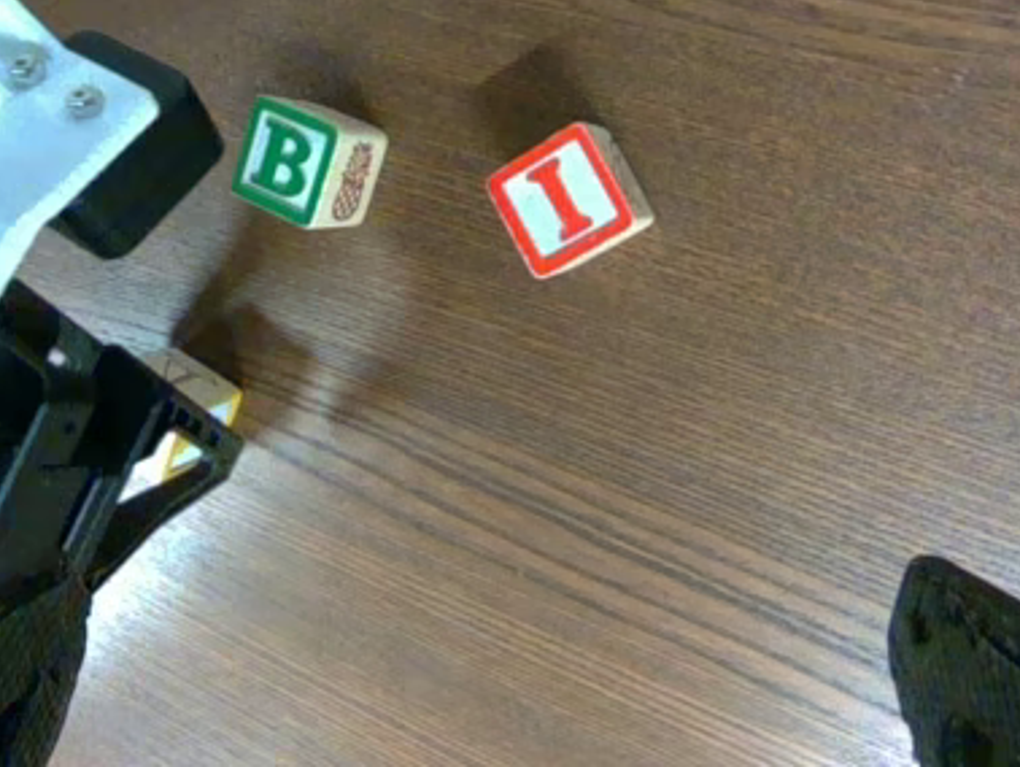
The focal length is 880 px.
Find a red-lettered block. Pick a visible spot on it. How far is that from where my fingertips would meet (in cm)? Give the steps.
Where the fingertips would meet: pixel (481, 599), depth ≈ 9.5 cm
Red-lettered block: pixel (565, 195), depth ≈ 21.9 cm
Forward = object depth − fingertip depth = 21.9 − 9.5 = 12.4 cm
Right of the fingertips ≈ 2.1 cm
Down from the fingertips ≈ -5.5 cm
Straight-line distance = √(forward² + right² + down²) = √(12.4² + 2.1² + (-5.5)²) = 13.7 cm
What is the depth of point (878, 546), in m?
0.23
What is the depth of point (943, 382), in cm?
22.1
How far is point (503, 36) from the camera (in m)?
0.25
